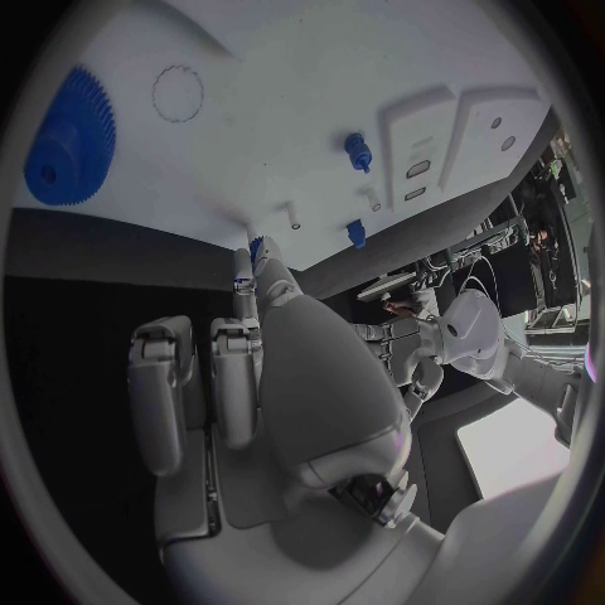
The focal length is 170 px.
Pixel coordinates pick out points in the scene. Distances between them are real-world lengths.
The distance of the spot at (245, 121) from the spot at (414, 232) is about 33cm.
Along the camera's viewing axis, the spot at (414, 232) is 27cm out.
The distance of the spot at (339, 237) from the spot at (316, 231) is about 5cm.
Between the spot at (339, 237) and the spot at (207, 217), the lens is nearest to the spot at (207, 217).
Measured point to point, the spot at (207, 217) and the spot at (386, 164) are 15cm apart.
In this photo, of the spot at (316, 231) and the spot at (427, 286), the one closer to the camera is the spot at (316, 231).
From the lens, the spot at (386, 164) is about 11cm away.
